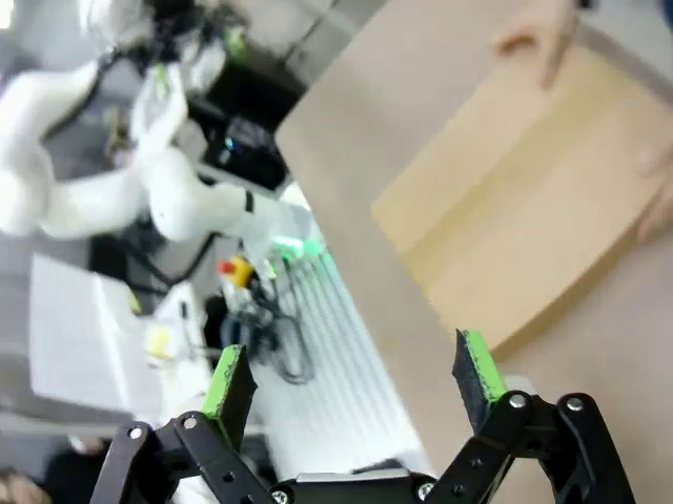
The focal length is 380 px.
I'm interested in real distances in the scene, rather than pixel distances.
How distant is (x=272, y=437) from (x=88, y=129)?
14.684ft

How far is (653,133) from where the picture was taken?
10.87 inches

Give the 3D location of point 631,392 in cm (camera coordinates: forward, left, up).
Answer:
(33.0, -33.9, -15.2)

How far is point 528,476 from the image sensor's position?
1.262 ft

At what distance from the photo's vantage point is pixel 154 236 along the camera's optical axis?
3.269 metres

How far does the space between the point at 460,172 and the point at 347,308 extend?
45.3 cm

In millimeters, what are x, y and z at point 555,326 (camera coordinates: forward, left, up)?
(413, -268, -80)

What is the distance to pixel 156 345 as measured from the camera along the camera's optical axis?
3.355 ft

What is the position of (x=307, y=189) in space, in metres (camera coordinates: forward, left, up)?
(0.770, 0.060, 0.145)

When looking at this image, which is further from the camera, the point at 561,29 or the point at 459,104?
the point at 459,104

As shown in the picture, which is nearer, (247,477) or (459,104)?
(247,477)

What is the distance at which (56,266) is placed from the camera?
39.26 inches

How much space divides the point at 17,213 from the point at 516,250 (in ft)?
2.299

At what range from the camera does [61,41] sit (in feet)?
10.717

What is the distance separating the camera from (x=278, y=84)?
1781 mm

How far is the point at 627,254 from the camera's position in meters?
0.364

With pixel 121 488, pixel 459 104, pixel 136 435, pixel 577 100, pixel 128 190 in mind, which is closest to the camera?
pixel 121 488

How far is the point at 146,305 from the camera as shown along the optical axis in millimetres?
3066

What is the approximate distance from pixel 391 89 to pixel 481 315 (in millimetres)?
482

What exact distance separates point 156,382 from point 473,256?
0.903m

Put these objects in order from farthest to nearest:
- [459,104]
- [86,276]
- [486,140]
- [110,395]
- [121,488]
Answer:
1. [86,276]
2. [110,395]
3. [459,104]
4. [486,140]
5. [121,488]

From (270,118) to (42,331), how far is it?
156.6 cm
